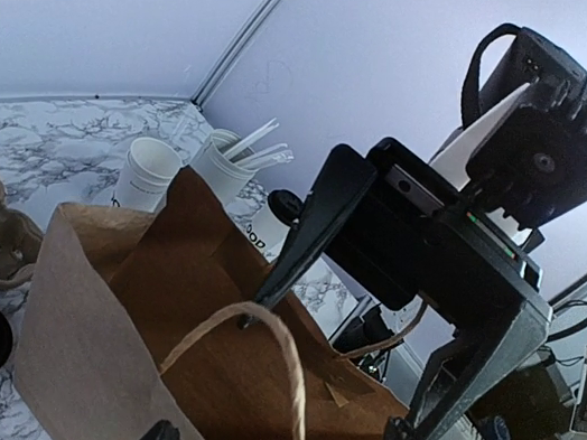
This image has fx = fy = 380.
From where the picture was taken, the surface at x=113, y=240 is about 8.0 inches away.
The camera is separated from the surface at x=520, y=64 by 6.4 inches.
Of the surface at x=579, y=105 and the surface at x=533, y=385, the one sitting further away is the surface at x=533, y=385.
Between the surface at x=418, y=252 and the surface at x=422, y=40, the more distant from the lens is the surface at x=422, y=40.
